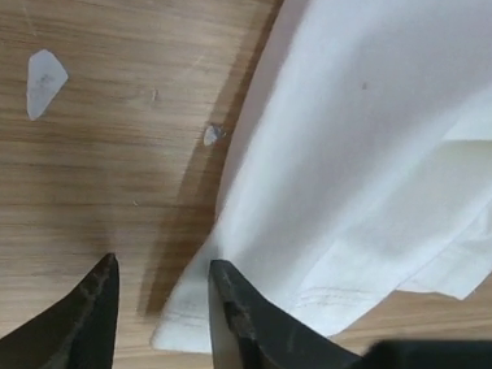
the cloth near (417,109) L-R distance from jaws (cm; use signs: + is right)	7
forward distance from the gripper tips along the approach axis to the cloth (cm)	2
